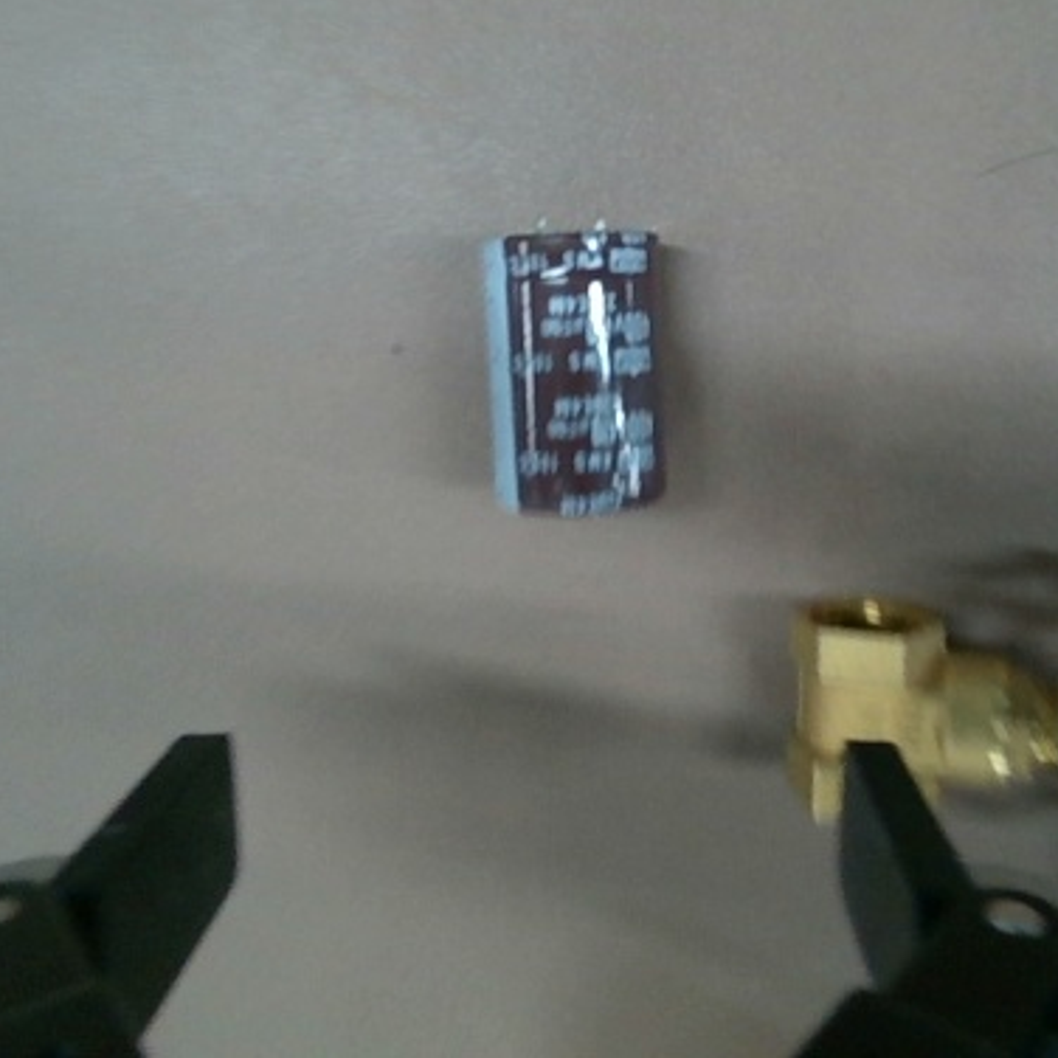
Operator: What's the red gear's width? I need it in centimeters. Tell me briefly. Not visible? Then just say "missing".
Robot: missing
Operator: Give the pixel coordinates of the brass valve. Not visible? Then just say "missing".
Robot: <1020, 716>
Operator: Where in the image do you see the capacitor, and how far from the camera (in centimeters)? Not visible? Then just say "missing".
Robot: <578, 372>, 18.0 cm
